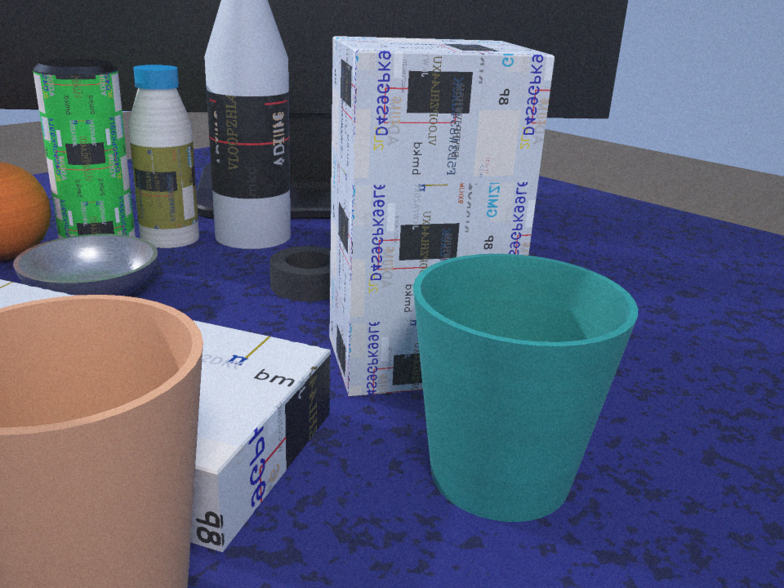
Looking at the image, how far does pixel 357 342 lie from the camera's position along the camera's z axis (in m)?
0.359

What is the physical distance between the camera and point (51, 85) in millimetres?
471

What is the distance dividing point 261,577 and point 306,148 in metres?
0.497

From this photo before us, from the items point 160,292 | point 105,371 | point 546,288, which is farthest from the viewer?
point 160,292

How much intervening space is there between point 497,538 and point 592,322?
0.318 ft

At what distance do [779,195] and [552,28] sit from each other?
374.0cm

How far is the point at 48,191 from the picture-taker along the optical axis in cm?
66.8

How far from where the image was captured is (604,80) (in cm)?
70.1

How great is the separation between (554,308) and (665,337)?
0.539 ft

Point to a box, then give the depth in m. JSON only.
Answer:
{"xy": [423, 182], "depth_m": 0.332}

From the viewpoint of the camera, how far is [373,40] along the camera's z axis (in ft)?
1.140

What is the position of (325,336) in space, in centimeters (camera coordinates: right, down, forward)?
(-4.0, 2.6, 43.1)

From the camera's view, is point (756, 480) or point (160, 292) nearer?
point (756, 480)

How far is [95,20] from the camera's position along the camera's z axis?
2.000 feet

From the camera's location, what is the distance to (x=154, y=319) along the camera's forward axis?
23.0 cm

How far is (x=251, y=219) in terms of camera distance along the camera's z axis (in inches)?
21.57

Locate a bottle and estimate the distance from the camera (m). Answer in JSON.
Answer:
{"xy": [162, 159], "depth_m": 0.524}

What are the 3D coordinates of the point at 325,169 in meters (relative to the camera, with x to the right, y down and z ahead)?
(-0.065, -0.121, 0.704)

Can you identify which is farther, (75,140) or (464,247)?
(75,140)
